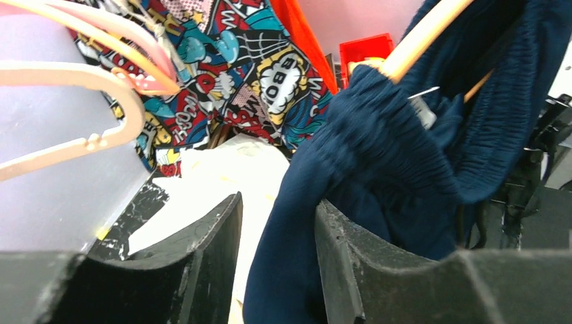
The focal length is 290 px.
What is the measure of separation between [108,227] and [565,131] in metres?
0.885

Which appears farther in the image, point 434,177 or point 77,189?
point 77,189

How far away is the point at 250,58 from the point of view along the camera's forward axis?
0.494 meters

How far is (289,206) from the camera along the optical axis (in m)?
0.138

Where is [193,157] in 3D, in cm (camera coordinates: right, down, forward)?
(-16.1, -1.3, 53.7)

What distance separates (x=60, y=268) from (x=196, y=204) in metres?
0.528

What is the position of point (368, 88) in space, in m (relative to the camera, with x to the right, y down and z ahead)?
(0.037, -0.033, 0.124)

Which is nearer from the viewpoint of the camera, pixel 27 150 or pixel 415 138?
pixel 415 138

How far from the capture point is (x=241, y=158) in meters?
0.608

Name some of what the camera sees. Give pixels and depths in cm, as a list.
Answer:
- shorts (378, 169): 14.2 cm

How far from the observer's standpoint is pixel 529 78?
0.571ft

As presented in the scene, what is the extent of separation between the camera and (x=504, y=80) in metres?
0.180

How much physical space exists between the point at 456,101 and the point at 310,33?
16.56 inches

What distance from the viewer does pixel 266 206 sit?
526mm

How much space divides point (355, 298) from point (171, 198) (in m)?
0.593

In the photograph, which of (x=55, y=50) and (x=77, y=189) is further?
(x=77, y=189)

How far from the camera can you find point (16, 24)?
20.59 inches

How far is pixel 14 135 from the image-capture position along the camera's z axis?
0.545 meters
